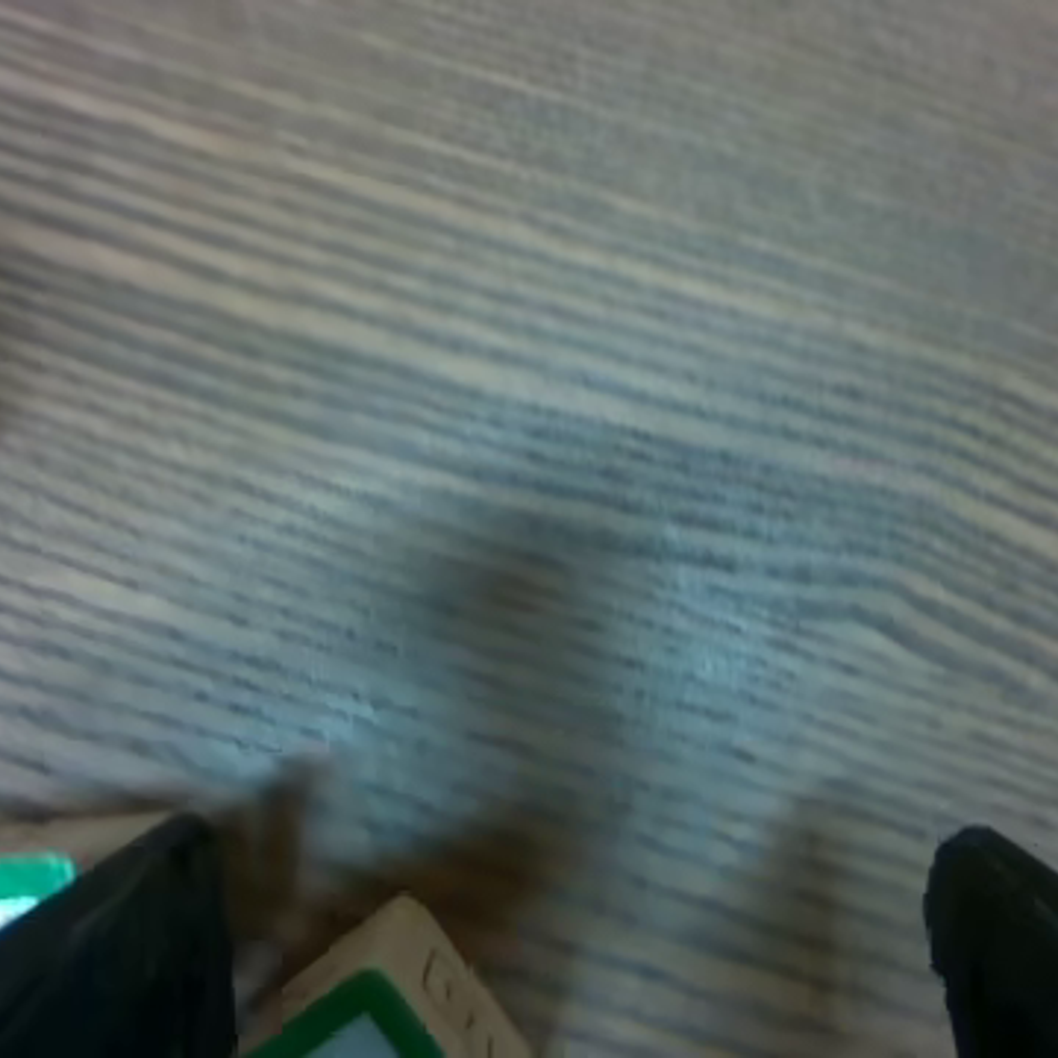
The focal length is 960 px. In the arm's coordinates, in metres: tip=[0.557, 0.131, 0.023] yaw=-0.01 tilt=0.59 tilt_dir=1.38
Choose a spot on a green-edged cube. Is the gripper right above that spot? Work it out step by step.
Green-edged cube: pixel (371, 1012)
Going straight down, the gripper lands at: (577, 830)
Gap right in the image ≈ -0.022 m
Gap up in the image ≈ -0.011 m
Image right, in the arm's axes = (cos(yaw), sin(yaw)) = (cos(-0.01), sin(-0.01)) = (1.000, -0.010)
Image up, in the arm's axes = (-sin(yaw), cos(yaw)) = (0.010, 1.000)
Move = gap right * image right + gap up * image up = -0.022 * (1.000, -0.010) + (-0.011) * (0.010, 1.000) = (-0.022, -0.011) m
Goal = tip + move = (0.557, 0.131) + (-0.022, -0.011) = (0.535, 0.120) m
Length of the move = sqrt((-0.022)^2 + (-0.011)^2) = 0.025 m
Lined up (within 0.02 m)? 0.025 >= 0.02, so no
